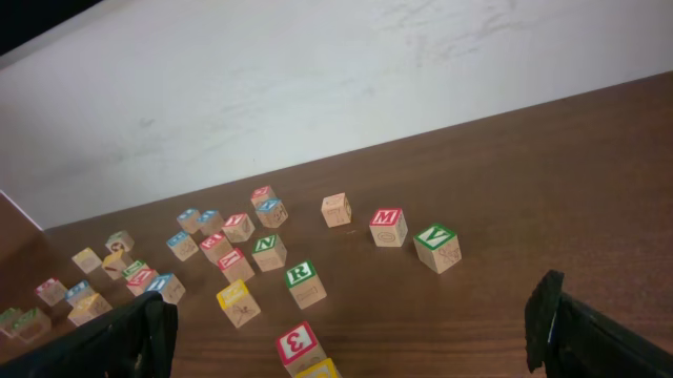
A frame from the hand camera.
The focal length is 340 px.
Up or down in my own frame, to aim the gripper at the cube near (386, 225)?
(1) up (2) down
2
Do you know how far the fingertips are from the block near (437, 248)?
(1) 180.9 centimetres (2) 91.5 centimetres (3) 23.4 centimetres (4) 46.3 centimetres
3
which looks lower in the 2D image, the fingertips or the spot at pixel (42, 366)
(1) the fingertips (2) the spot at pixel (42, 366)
2
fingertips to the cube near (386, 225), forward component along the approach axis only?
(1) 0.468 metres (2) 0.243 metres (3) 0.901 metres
2
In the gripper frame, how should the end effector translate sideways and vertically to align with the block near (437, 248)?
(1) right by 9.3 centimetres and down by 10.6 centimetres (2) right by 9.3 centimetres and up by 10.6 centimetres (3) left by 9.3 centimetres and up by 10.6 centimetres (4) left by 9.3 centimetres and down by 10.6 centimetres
1
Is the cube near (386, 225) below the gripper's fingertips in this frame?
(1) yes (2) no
2
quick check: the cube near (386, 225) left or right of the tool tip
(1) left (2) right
2
